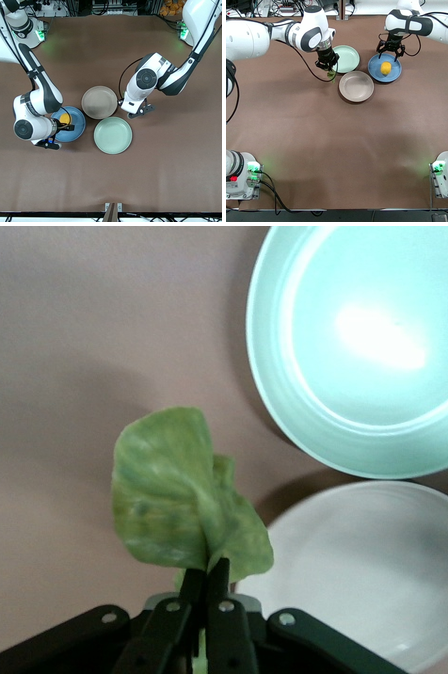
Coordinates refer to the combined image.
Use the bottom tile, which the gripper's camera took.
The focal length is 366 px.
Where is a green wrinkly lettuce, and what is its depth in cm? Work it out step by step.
Position in the image: (178, 495)
Edge pixels: (136, 421), (210, 569)
Size in pixels = √((210 − 136)² + (569 − 421)²) = 165 px
Real size ≈ 6.8 cm
Depth = focal length × real size / size in pixels = 366 × 6.8 / 165 = 15.1 cm
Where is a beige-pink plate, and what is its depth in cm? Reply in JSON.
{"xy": [390, 579], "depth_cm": 29.7}
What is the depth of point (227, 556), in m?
0.15
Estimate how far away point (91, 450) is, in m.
0.25
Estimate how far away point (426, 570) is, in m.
0.29
